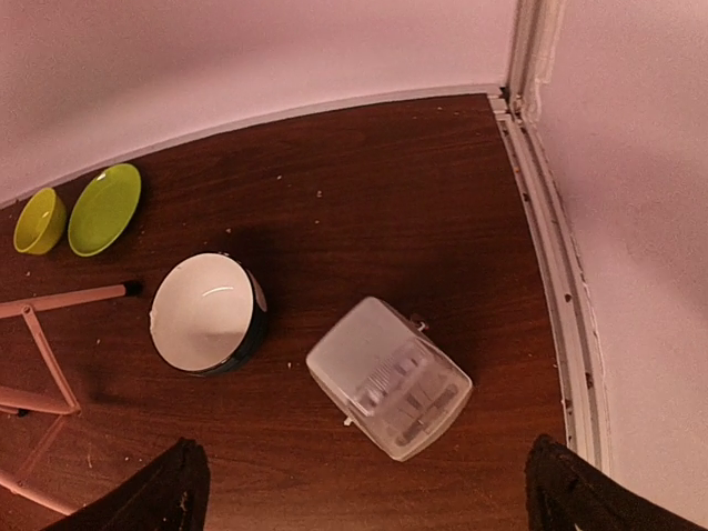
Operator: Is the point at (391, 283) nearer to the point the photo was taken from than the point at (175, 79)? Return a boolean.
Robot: True
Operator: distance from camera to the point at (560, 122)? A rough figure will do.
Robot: Approximately 15 inches
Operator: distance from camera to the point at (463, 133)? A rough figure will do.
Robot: Approximately 16 inches
